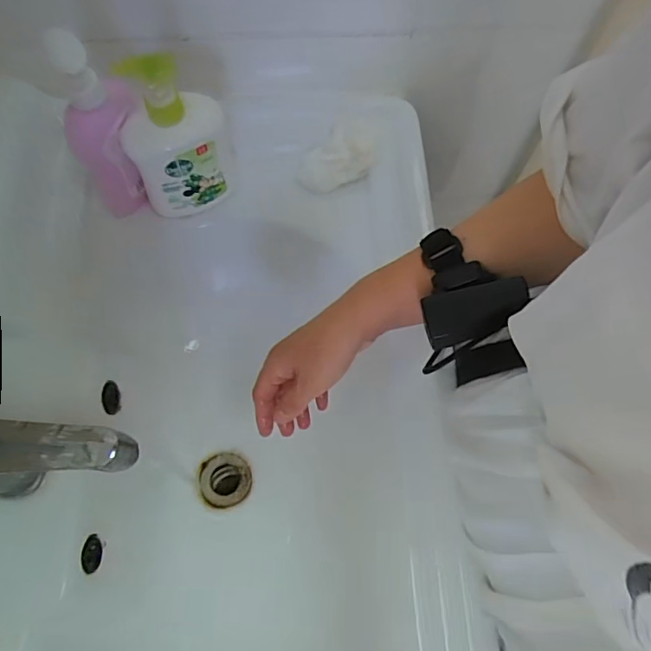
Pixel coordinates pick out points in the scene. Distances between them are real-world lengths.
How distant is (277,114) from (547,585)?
20.27 inches

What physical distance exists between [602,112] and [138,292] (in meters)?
0.454

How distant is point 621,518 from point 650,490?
0.017 meters

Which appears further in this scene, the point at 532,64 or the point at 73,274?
the point at 532,64

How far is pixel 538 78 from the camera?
0.619 metres

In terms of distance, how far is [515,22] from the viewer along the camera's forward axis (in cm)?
53.9

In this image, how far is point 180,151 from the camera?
0.466m

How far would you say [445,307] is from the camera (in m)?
0.348

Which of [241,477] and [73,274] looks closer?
[73,274]

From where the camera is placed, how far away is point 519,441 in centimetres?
32.4

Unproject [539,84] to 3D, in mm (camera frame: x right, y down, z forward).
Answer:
(256, -288, 626)

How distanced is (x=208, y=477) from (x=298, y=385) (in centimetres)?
25.2

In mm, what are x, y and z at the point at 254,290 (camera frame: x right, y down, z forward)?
(-79, -39, 580)

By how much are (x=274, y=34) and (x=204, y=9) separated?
0.228 feet

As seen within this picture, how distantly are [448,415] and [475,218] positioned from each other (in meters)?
0.144

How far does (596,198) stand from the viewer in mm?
296

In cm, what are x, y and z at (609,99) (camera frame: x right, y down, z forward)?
(15.1, -12.0, 27.9)

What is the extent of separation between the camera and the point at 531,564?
1.044 ft

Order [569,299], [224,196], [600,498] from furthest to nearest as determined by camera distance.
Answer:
[224,196], [569,299], [600,498]

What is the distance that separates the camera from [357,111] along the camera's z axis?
60.0 centimetres

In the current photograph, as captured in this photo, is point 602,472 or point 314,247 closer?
point 602,472

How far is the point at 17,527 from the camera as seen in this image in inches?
18.03

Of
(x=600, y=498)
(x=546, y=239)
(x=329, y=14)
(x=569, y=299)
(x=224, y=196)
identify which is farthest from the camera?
(x=224, y=196)
